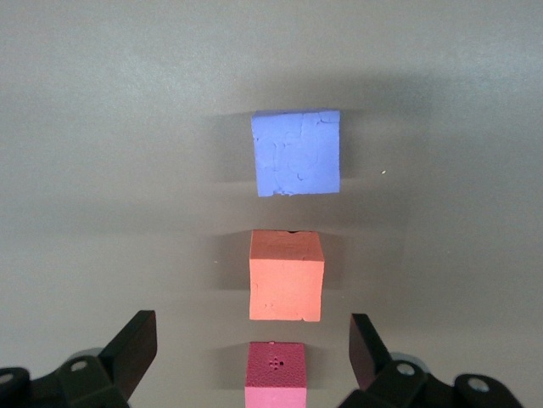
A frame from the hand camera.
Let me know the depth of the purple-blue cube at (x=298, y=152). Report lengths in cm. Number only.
23.6
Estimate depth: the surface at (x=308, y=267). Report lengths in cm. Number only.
26.8
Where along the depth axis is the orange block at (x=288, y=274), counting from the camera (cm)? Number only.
27.0
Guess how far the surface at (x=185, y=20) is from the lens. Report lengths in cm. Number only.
25.9
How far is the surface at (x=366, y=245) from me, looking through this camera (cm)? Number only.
32.5
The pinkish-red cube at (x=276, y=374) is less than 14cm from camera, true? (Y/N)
N
